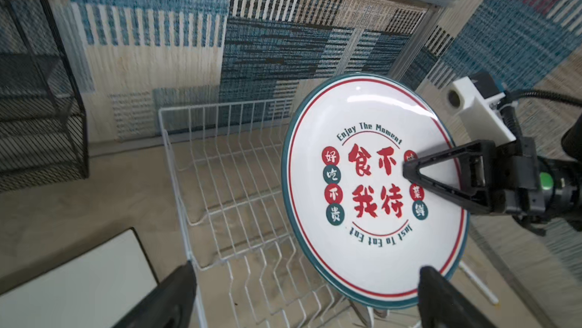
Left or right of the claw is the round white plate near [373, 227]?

right

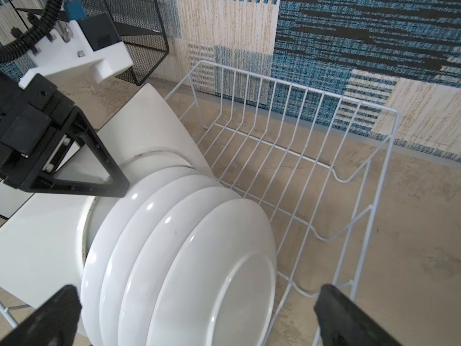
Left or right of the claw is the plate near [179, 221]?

left

